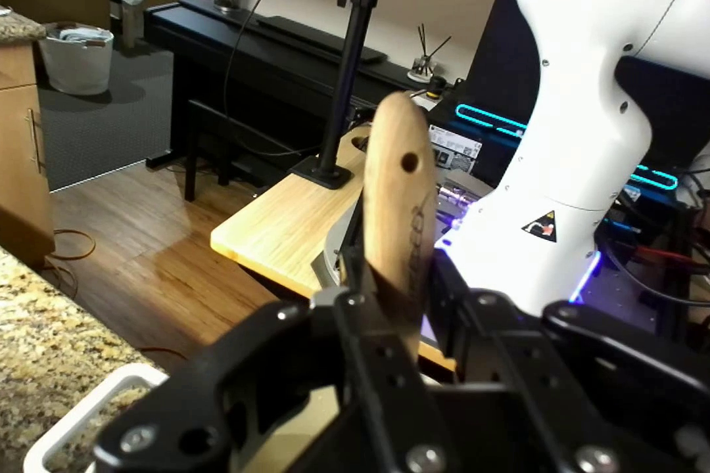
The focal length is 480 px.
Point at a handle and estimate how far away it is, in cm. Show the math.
Position in the image: (400, 175)
Edge pixels: (363, 225), (434, 225)
Apparent span = 434 - 363 = 71 px
Real span ≈ 2.2 cm
Depth = focal length * real span / apparent span = 480 * 2.2 / 71 = 14.9 cm
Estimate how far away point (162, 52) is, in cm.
376.9
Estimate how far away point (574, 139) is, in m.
0.462
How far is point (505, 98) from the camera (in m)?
0.857
